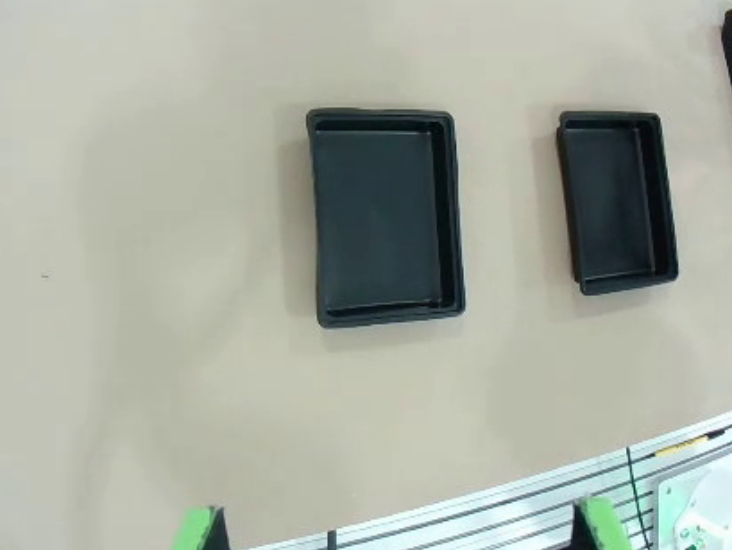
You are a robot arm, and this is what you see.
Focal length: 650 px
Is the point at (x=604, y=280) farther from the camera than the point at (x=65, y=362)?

Yes.

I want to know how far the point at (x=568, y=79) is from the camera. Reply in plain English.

In this image, the depth of the point at (x=568, y=79) is roughly 652 millimetres.

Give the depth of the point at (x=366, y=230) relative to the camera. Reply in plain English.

The scene depth at the point at (x=366, y=230) is 589 millimetres.

